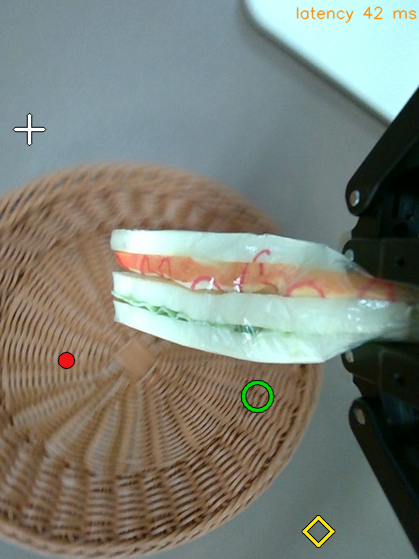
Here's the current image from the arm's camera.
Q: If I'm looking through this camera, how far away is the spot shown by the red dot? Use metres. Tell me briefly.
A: Depth: 0.273 metres.
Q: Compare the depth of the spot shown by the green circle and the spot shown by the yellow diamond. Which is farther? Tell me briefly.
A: It's the spot shown by the yellow diamond.
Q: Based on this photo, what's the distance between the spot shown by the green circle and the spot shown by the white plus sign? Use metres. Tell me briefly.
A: They're about 0.292 metres apart.
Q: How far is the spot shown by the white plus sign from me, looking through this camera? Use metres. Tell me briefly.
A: Depth: 0.263 metres.
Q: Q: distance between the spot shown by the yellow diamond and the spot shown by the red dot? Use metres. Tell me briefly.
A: About 0.318 metres, straight-line.
